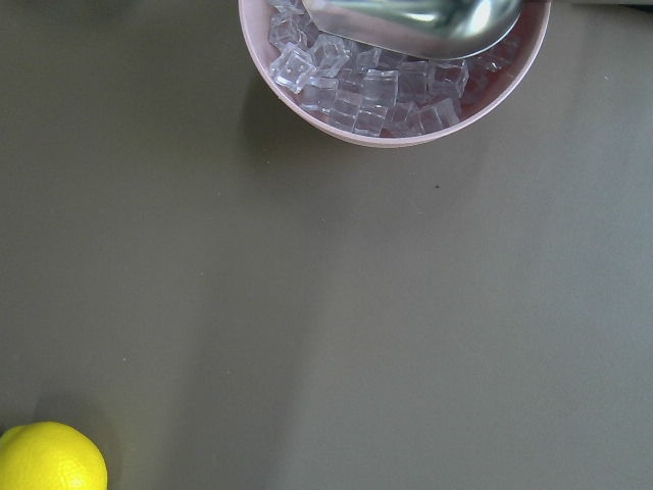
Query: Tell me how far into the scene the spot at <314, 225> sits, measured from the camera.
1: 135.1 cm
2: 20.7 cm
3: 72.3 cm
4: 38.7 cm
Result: 4
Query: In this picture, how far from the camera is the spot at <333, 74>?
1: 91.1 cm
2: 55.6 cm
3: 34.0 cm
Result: 3
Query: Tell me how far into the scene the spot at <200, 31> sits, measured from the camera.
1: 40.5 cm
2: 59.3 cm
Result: 1
